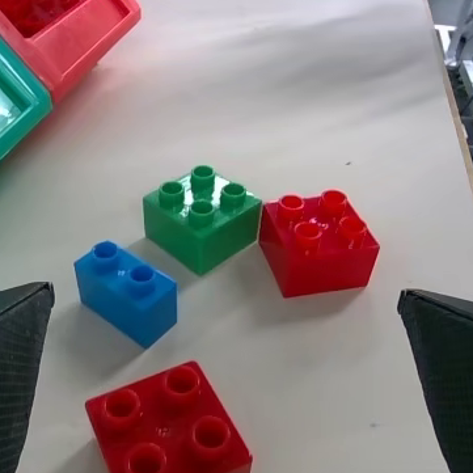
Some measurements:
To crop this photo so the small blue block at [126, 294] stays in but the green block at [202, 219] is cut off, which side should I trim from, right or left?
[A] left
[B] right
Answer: B
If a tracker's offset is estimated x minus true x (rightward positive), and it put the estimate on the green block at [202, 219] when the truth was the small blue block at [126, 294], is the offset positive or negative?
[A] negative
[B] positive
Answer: B
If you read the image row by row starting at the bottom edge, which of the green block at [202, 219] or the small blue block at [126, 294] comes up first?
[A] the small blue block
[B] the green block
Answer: A
